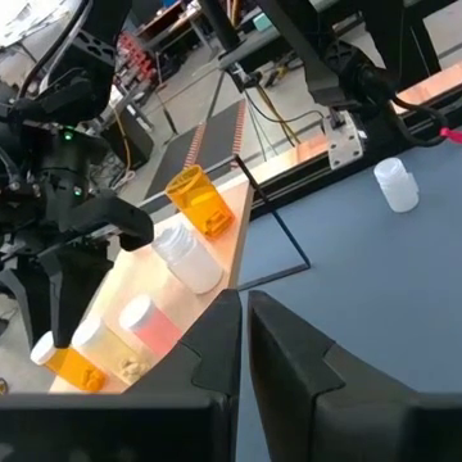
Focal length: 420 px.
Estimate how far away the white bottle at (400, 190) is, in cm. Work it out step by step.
Physical size: about 6.6 cm
Edge pixels: (386, 160), (410, 210)
Size in the image = sqrt((410 - 386)^2 + (210 - 160)^2) = 55 px
Distance = focal length * physical size / size in the image = 420 * 6.6 / 55 = 50.4 cm
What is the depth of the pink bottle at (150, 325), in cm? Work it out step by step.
Physical size: about 2.2 cm
Edge pixels: (139, 337), (162, 313)
Size in the image = sqrt((162 - 139)^2 + (337 - 313)^2) = 33 px
Distance = focal length * physical size / size in the image = 420 * 2.2 / 33 = 28.0 cm
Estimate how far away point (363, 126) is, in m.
0.596
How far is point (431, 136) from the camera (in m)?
0.563
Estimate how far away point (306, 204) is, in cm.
63.3
